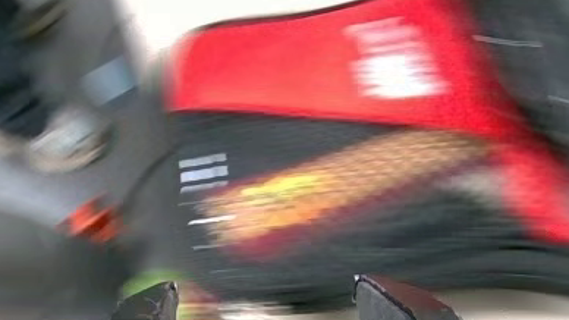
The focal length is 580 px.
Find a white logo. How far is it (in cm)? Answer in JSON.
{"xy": [395, 68], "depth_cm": 21.4}
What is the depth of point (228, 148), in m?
0.216
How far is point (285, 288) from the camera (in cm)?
19.2
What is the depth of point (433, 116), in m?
0.204
